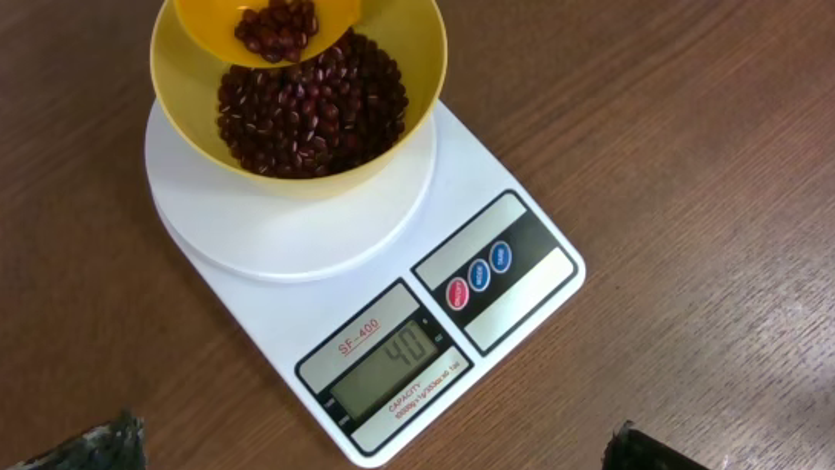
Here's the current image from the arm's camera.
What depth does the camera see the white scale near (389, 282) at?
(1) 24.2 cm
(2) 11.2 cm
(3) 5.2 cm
(1) 24.2 cm
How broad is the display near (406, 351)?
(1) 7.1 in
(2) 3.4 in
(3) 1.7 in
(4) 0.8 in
(4) 0.8 in
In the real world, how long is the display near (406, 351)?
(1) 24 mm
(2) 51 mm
(2) 51 mm
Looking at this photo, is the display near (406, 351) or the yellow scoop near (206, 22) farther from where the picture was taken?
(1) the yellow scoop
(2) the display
(2) the display
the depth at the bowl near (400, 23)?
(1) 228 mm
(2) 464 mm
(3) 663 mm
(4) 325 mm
(1) 228 mm
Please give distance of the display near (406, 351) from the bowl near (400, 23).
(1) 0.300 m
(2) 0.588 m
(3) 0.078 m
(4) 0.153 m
(4) 0.153 m
